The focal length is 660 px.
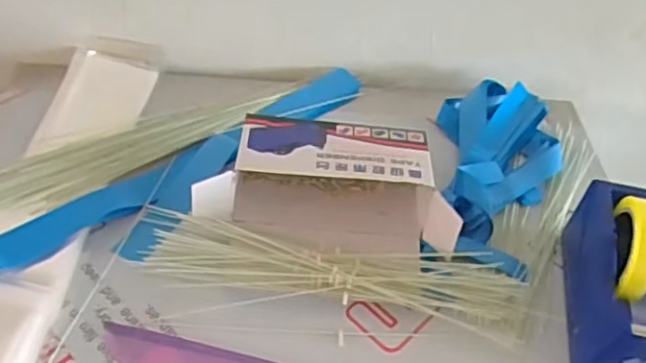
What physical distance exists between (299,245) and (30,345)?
0.870 ft

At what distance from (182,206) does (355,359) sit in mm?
258

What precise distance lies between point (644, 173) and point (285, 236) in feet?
2.262

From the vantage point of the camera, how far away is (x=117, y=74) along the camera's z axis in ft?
2.815

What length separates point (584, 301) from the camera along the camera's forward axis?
63.0cm

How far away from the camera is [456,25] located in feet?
2.959

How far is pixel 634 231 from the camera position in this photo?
24.10 inches

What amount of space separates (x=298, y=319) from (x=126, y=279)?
0.582 ft

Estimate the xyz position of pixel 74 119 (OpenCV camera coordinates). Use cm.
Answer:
(-30.3, -7.6, 80.0)

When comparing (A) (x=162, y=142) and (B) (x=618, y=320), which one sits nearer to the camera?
(B) (x=618, y=320)

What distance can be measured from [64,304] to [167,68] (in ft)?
1.276

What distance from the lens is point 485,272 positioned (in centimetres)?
68.3

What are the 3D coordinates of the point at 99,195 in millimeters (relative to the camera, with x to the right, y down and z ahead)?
(-249, 16, 732)

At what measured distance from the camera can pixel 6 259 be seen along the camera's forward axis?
632 millimetres

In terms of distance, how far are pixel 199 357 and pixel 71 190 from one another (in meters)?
0.252

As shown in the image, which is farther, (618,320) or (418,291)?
(418,291)

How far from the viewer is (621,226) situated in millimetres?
640

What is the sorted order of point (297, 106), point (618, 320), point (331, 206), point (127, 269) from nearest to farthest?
1. point (618, 320)
2. point (127, 269)
3. point (331, 206)
4. point (297, 106)

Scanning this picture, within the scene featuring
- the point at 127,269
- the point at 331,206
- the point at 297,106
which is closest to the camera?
the point at 127,269

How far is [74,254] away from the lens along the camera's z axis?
0.666 metres

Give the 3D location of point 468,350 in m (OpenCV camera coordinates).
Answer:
(0.141, 0.164, 0.635)

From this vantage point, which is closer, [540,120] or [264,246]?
[264,246]

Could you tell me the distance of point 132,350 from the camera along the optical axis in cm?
60.7
